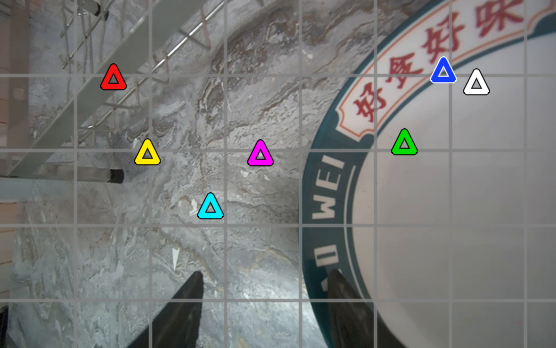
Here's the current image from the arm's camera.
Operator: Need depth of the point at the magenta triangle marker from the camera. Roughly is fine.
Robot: ~14 centimetres.
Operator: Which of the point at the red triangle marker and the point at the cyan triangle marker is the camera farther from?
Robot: The point at the cyan triangle marker.
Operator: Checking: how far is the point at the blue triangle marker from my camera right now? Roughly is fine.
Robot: ~9 centimetres.
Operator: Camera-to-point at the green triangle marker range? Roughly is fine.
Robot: ~10 centimetres.
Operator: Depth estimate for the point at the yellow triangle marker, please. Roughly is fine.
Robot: ~21 centimetres.
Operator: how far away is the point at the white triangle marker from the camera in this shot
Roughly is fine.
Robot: ~8 centimetres.
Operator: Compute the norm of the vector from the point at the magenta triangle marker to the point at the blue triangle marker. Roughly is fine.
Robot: ~11 centimetres.
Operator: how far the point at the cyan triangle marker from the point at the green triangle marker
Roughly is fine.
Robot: ~14 centimetres.
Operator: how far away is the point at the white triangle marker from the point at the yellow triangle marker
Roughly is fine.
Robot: ~25 centimetres.
